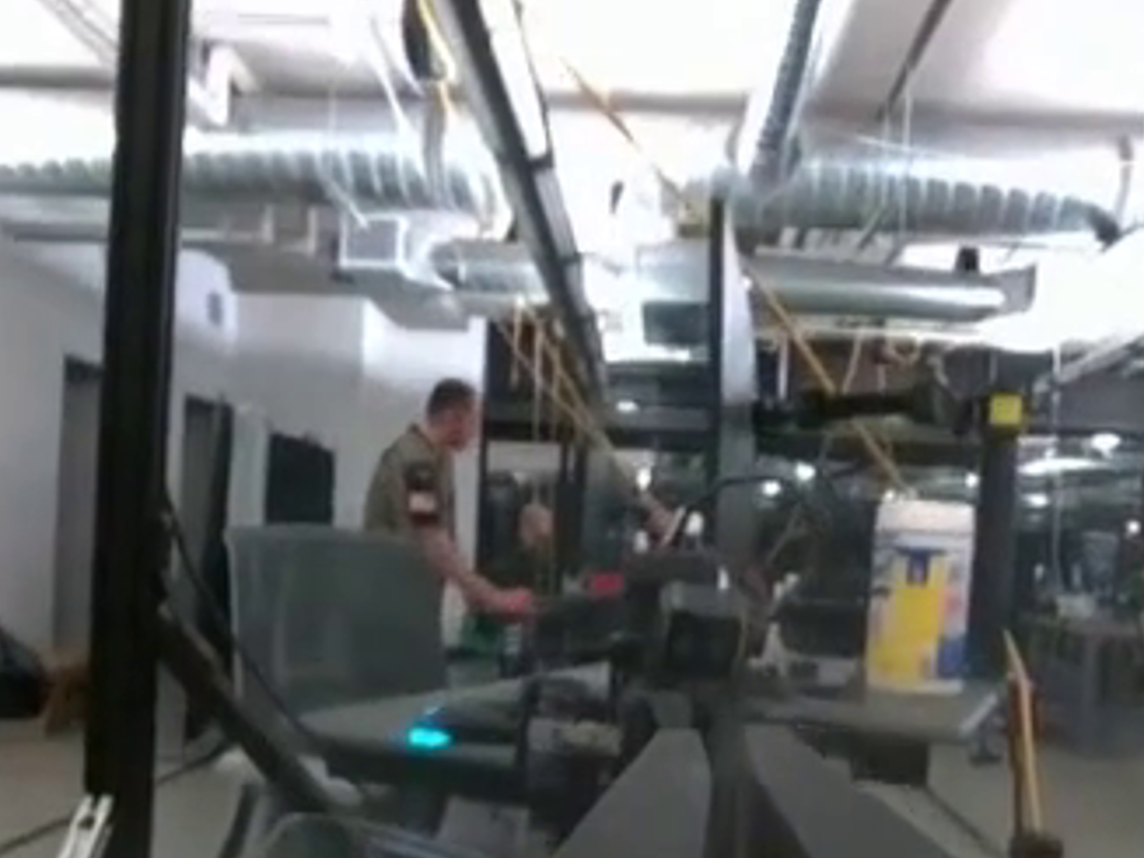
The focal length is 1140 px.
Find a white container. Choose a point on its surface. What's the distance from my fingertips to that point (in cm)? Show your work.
Where the fingertips would meet: pixel (729, 774), depth ~ 10.9 cm
White container: pixel (921, 541), depth ~ 123.2 cm
Ahead = object depth - fingertip depth = 123.2 - 10.9 = 112.3 cm
Right of the fingertips ~ 31.9 cm
Down from the fingertips ~ -6.2 cm
Straight-line distance = sqrt(ahead**2 + right**2 + down**2) = sqrt(112.3**2 + 31.9**2 + (-6.2)**2) = 116.9 cm
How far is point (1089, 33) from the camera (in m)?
3.680
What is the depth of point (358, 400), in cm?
568.7
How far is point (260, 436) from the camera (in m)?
5.749
